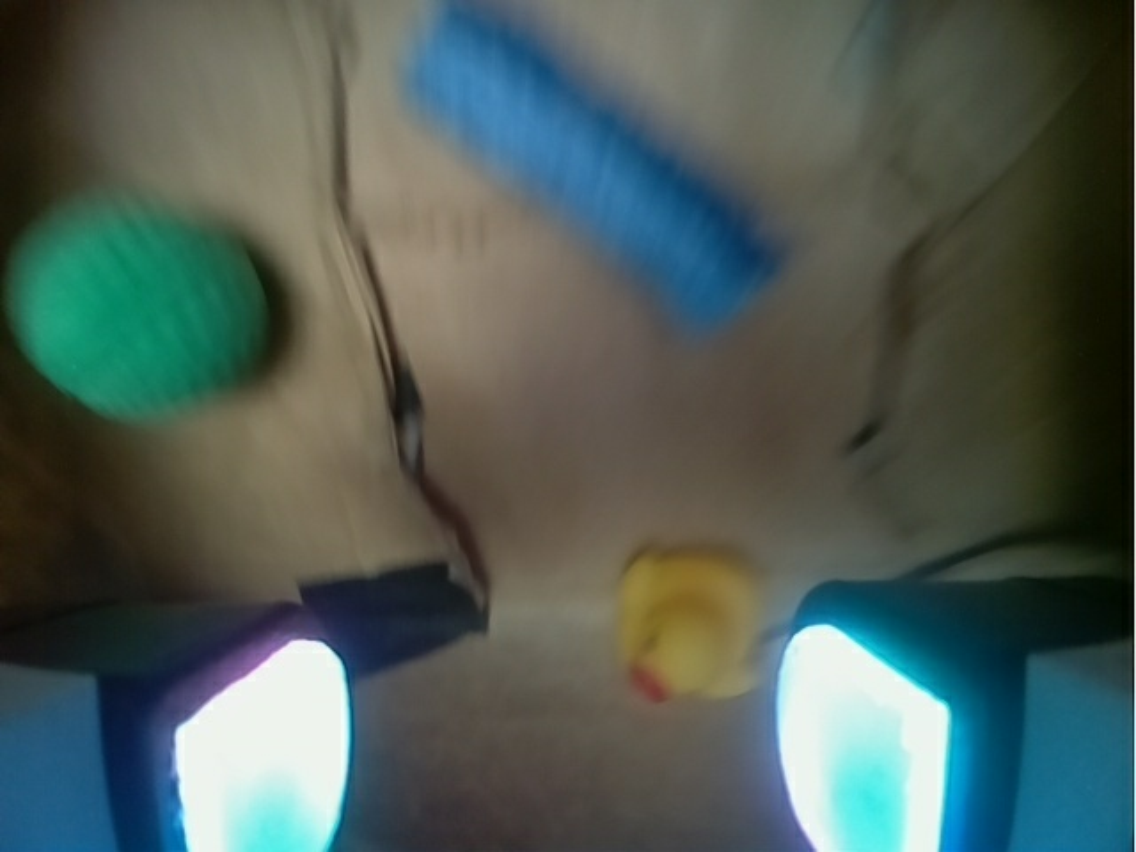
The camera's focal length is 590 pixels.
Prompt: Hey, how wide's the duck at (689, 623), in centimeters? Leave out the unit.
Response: 3.6

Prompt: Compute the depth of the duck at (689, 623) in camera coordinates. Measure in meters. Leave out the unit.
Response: 0.149

